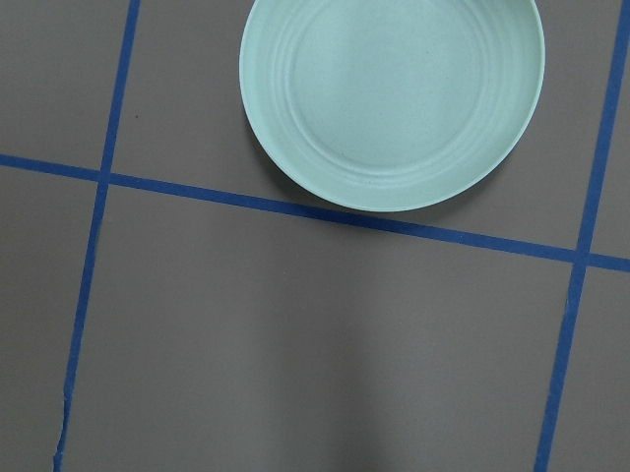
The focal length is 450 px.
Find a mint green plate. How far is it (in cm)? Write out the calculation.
Pixel: (394, 99)
Edge pixels: (243, 106), (535, 106)
Apparent span = 535 − 243 = 292 px
Actual span ≈ 22.0 cm
Depth = focal length × actual span ÷ apparent span = 450 × 22.0 ÷ 292 = 33.9 cm
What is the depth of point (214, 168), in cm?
39.5
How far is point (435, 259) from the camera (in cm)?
37.1
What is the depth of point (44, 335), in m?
0.417
